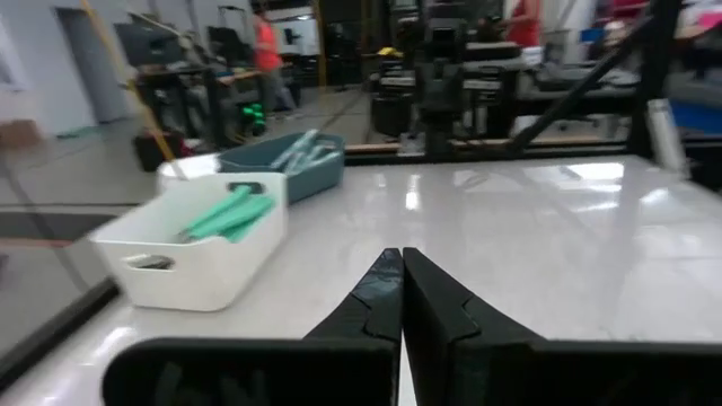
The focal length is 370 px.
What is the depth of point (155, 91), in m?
3.378
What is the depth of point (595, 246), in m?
0.416
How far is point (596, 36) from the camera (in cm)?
313.9
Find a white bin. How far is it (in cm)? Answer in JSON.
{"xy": [211, 271], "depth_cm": 34.9}
